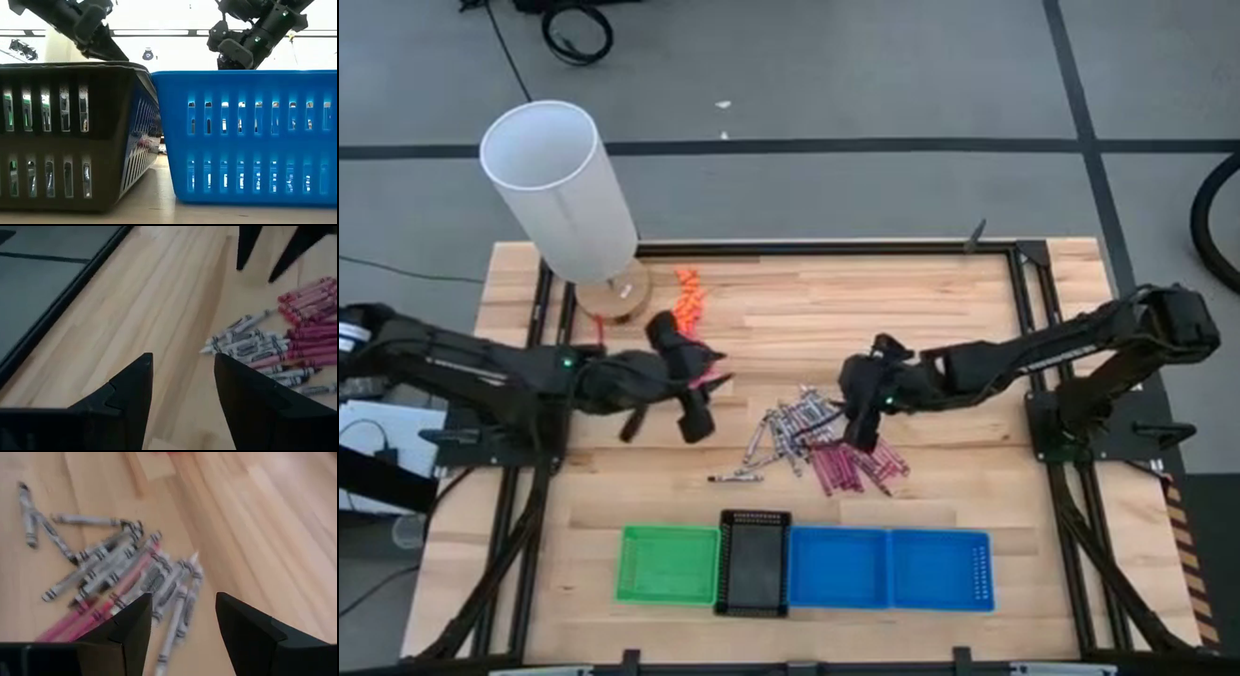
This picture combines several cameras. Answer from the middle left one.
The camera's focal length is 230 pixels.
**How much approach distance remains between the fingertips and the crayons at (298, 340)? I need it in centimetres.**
17.6 centimetres ahead.

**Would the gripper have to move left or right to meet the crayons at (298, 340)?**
Right for the crayons at (298, 340).

